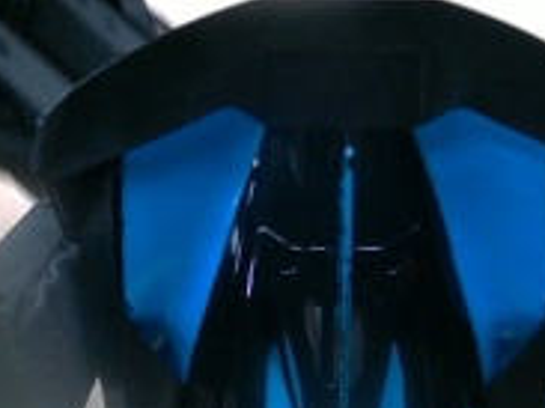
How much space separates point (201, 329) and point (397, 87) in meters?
0.038

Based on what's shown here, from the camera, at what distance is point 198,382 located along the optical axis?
8.4 centimetres

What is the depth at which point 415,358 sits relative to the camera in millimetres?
85

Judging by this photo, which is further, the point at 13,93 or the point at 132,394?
the point at 13,93

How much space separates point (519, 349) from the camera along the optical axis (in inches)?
3.29

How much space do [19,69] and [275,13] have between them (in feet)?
0.215

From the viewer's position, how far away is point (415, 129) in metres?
0.076

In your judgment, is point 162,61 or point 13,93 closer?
point 162,61

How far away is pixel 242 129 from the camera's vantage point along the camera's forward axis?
75mm

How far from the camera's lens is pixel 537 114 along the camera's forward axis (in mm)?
73

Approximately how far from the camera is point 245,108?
7.2cm

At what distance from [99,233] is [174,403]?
0.024 metres

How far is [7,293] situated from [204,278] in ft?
0.074

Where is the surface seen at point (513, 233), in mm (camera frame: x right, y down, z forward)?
(30, 4, 80)

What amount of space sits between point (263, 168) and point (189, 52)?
0.016 metres

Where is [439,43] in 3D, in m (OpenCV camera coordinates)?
(0.018, -0.018, 0.071)

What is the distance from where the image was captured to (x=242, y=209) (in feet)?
0.257

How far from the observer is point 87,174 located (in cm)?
7.5

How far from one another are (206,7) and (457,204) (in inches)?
16.95

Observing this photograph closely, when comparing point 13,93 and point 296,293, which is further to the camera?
point 13,93

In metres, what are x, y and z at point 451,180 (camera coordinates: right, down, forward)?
(0.021, -0.003, 0.078)
